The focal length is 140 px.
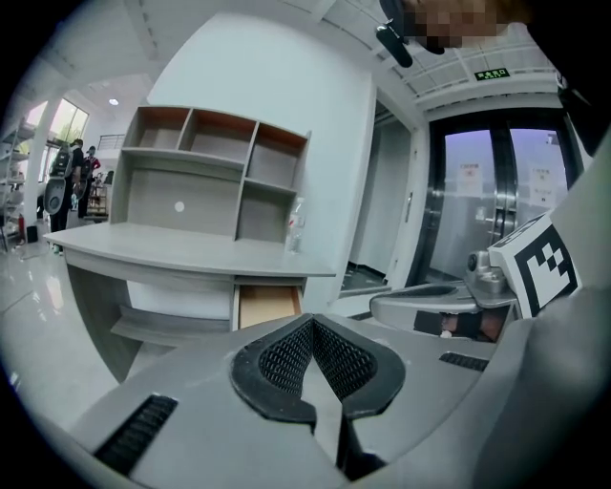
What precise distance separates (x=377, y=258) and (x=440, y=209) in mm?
1035

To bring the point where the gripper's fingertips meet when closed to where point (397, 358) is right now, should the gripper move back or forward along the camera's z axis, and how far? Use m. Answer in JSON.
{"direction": "back", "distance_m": 0.061}

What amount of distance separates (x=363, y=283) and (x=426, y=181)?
4.664 ft

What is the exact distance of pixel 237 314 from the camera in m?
0.304

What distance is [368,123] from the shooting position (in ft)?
2.742

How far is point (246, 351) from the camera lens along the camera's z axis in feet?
0.194

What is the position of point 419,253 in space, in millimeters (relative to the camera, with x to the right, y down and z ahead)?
(1380, 113, 1520)

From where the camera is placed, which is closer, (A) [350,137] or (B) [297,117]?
(B) [297,117]

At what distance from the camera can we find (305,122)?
68.2 cm

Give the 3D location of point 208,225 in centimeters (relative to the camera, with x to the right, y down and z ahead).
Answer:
(-47.6, -8.9, 61.3)

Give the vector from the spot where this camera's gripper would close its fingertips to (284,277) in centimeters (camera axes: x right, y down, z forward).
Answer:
(-7.3, 4.2, 29.8)

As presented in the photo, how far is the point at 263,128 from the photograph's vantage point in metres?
0.537

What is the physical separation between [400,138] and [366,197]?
40.42 inches

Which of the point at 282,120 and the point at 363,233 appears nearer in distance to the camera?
the point at 282,120

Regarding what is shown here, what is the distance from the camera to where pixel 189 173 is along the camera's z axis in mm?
519

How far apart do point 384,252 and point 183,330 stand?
211.7 centimetres

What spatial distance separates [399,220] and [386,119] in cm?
156.6

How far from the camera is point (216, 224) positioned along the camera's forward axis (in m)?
0.627

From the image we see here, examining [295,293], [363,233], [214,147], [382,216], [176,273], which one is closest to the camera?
[176,273]

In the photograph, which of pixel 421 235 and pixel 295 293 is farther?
pixel 421 235

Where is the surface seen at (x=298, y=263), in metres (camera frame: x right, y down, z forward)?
(-0.030, 0.061, 0.466)

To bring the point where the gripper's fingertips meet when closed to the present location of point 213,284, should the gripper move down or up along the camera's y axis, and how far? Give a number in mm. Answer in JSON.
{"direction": "down", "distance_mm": 48}

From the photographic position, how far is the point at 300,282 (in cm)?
42.7

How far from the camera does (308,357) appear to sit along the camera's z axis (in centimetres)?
9.3

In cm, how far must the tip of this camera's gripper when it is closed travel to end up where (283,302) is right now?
35.5

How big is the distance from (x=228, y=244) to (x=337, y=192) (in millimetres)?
689

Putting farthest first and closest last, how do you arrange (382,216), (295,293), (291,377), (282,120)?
1. (382,216)
2. (282,120)
3. (295,293)
4. (291,377)
